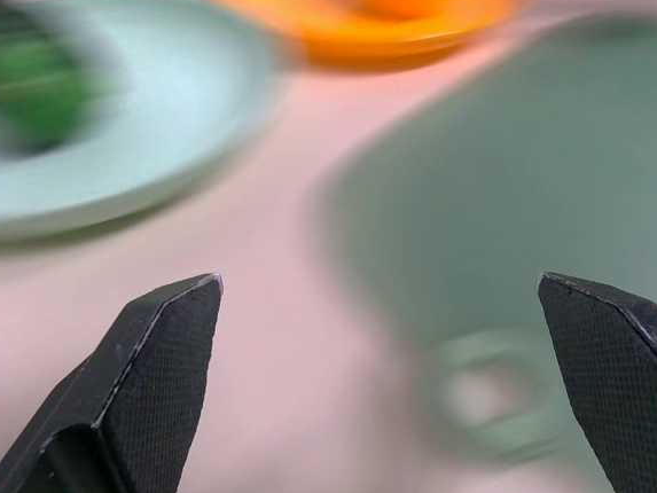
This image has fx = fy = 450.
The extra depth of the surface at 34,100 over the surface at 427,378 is 2.5in.
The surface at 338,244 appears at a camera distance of 6.6in.
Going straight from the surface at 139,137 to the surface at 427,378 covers 6.7in.
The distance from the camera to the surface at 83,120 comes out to 8.5in.
